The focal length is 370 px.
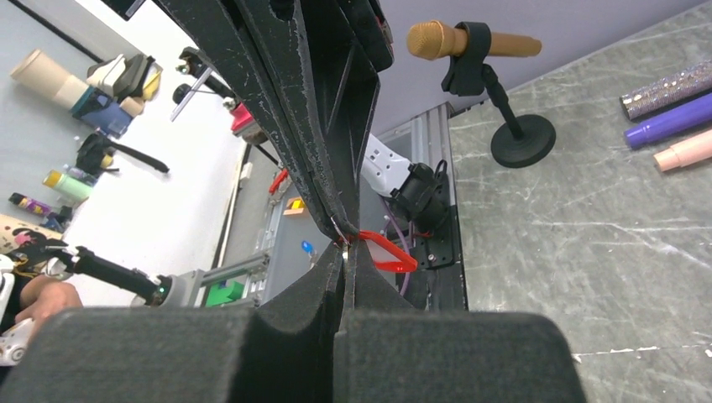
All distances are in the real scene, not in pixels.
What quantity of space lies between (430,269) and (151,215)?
2.344 metres

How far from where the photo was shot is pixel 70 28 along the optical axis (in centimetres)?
262.7

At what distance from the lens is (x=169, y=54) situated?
2.968 meters

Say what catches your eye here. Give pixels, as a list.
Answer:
- red tag (389, 253)

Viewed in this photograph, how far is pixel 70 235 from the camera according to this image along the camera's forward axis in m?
2.016

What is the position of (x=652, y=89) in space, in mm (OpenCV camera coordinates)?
(422, -161, 524)

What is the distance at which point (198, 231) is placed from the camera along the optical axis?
264.5cm

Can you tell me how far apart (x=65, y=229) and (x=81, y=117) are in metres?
0.819

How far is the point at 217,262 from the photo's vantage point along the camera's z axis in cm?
262.9

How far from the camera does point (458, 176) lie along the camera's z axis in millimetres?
705

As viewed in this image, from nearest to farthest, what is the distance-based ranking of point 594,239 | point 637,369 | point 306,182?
point 306,182
point 637,369
point 594,239

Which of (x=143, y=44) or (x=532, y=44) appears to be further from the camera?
(x=143, y=44)

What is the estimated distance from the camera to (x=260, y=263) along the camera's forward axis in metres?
0.916

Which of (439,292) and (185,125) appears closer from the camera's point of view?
(439,292)

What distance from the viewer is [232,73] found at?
125 mm

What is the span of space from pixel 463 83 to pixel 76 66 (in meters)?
3.084

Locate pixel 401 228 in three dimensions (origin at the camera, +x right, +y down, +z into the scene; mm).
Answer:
(76, 56, 708)

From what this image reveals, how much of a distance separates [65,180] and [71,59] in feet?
3.399
